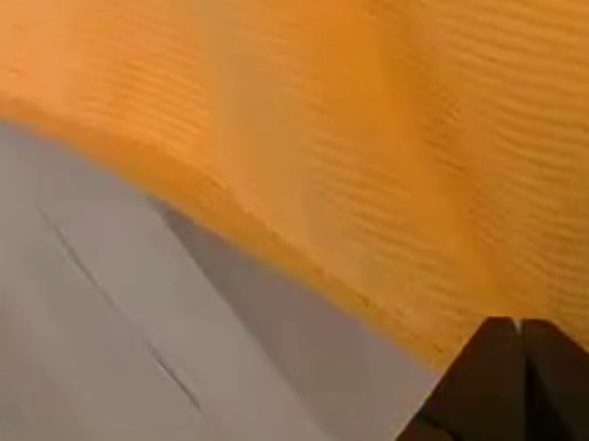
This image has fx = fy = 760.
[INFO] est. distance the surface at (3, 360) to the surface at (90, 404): 3.3 centimetres.
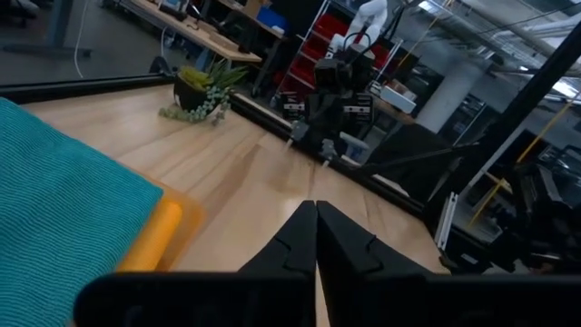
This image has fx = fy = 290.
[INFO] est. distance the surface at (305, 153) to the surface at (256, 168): 24.7 centimetres.
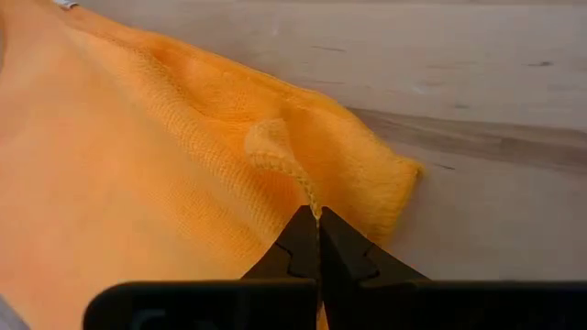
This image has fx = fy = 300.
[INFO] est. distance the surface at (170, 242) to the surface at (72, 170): 9.3 centimetres.
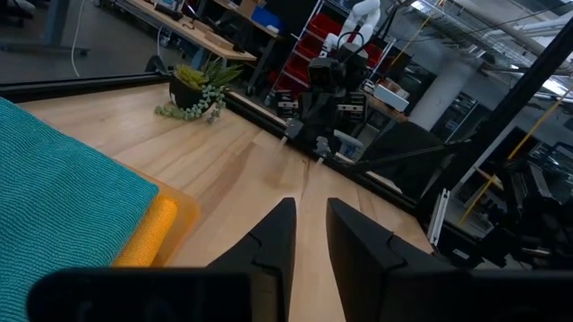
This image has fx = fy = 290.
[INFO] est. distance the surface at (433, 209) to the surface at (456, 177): 10.1 centimetres.
